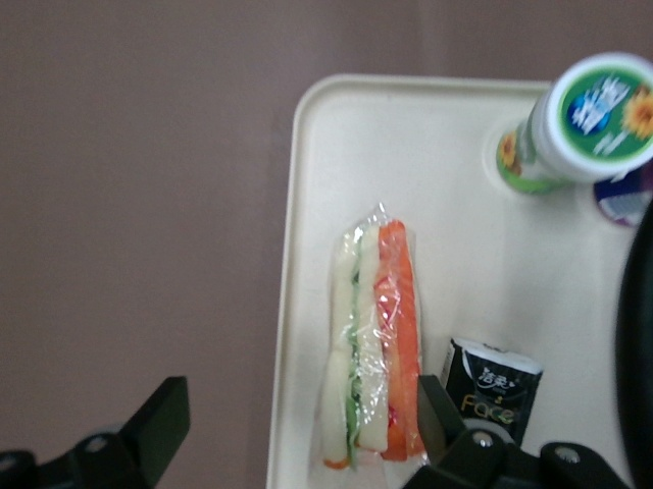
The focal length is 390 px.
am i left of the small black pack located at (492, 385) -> yes
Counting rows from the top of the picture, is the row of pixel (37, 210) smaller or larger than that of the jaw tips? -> smaller
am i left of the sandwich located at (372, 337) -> yes
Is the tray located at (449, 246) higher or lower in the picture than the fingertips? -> higher
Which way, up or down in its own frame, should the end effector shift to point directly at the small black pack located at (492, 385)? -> down
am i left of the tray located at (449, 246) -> yes
